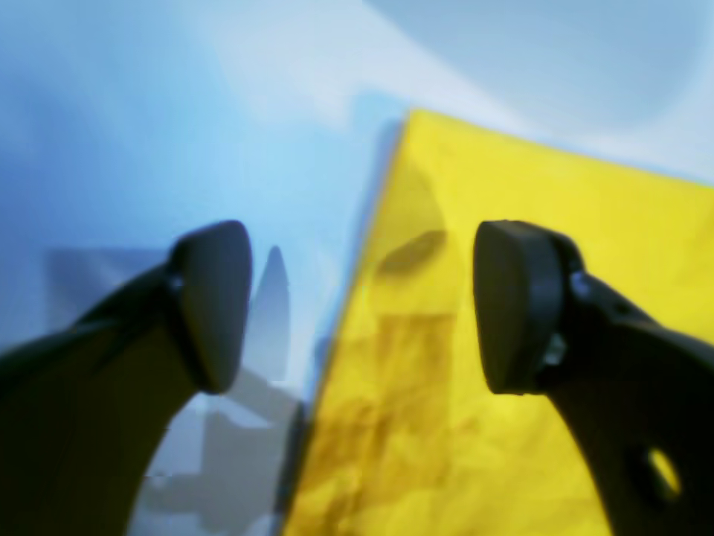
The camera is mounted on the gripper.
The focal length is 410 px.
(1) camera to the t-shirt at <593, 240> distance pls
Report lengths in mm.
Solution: 141
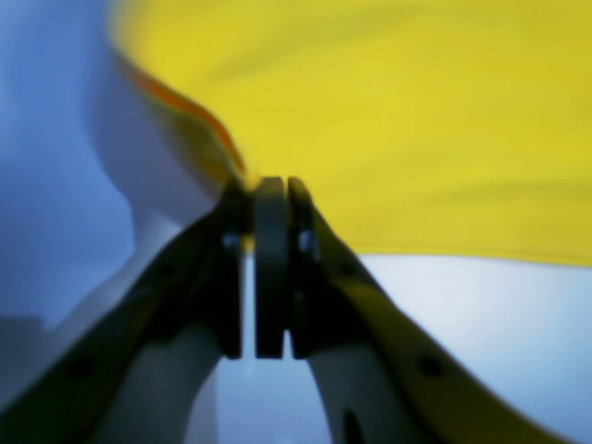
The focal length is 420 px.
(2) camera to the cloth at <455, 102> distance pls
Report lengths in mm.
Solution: 186
